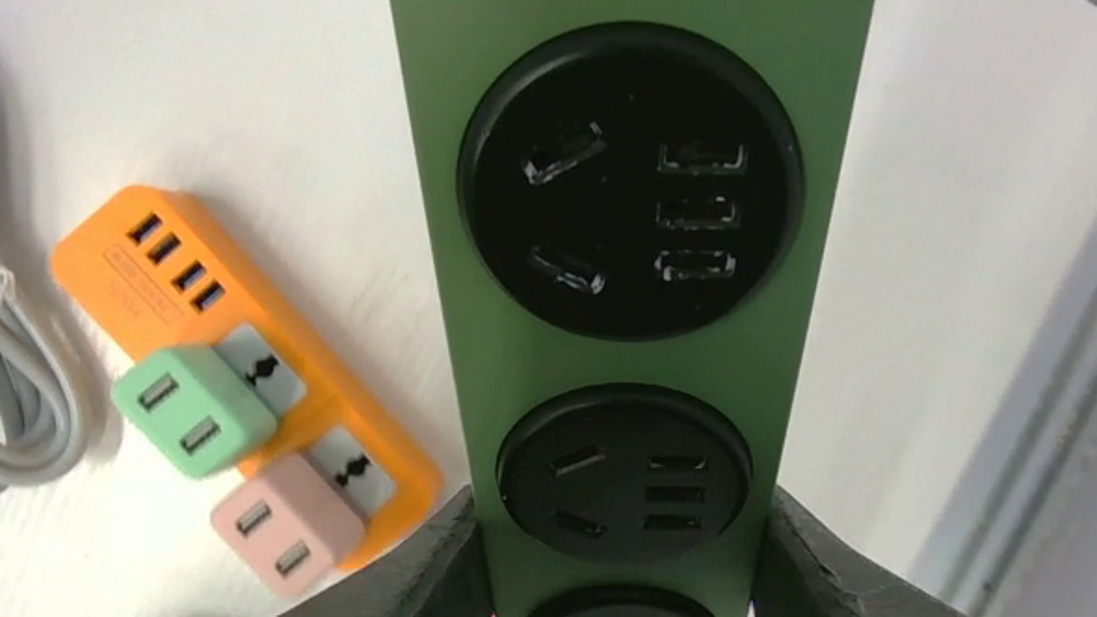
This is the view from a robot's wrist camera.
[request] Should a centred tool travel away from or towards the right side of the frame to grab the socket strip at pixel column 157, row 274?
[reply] away from
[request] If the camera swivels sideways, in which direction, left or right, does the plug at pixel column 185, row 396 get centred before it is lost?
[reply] left
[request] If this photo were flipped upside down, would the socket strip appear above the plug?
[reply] no
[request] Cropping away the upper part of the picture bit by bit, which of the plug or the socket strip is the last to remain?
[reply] the plug
